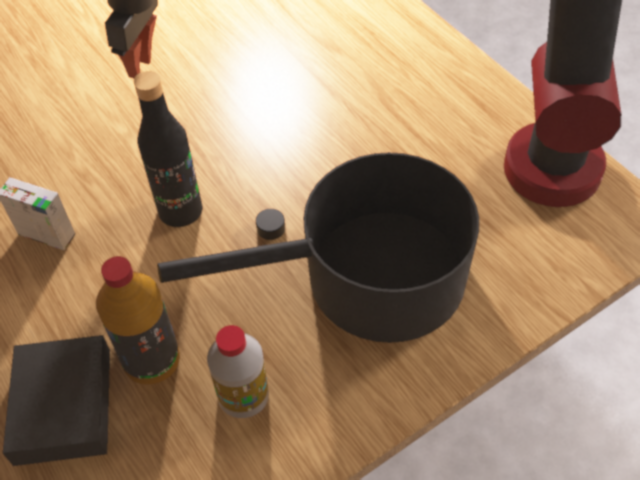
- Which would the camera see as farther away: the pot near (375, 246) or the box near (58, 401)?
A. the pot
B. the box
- A
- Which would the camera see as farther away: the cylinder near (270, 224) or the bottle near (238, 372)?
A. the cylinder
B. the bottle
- A
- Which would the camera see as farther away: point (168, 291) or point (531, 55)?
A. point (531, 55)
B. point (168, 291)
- A
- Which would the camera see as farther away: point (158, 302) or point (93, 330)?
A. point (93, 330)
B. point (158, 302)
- A
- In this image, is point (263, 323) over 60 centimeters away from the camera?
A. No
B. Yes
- B
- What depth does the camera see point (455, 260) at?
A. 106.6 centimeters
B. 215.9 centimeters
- A
